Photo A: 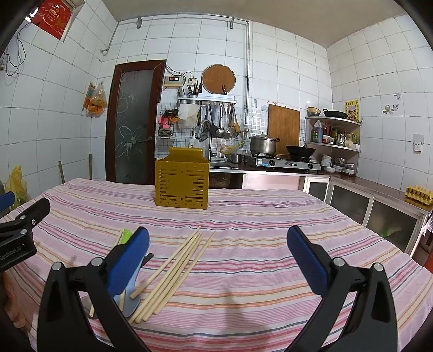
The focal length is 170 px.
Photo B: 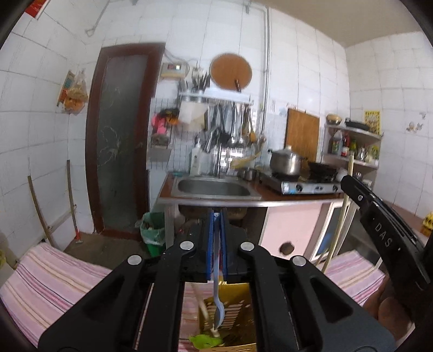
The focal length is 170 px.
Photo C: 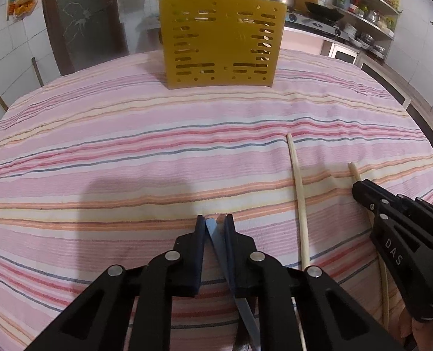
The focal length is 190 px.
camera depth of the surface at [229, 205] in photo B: 0.87 metres
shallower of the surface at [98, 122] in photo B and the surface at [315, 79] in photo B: the surface at [98, 122] in photo B
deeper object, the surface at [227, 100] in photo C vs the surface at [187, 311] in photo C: the surface at [227, 100] in photo C
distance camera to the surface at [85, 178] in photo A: 1.49 metres
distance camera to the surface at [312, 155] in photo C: 0.16 metres
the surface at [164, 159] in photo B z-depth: 1.33 metres
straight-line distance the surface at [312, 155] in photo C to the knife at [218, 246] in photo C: 0.12 metres
